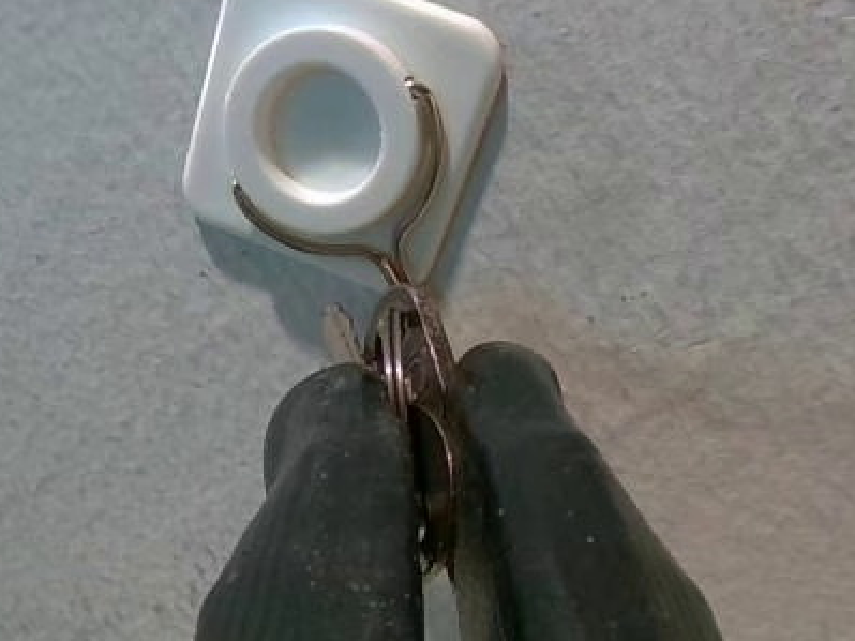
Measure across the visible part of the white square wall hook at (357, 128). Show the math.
Actual size ≈ 4.1 cm
Edge pixels: (207, 75), (470, 168)
Apparent size = √((470 - 207)² + (168 - 75)²) = 279 px
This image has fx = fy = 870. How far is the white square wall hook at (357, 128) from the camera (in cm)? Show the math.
Depth = focal length · actual size / apparent size = 870 · 4.1 / 279 = 12.8 cm
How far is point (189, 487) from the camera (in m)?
0.160
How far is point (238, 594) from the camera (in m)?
0.063
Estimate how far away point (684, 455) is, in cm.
13.2
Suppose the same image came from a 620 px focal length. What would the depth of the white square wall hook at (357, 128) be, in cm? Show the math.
Depth = focal length · actual size / apparent size = 620 · 4.1 / 279 = 9.1 cm
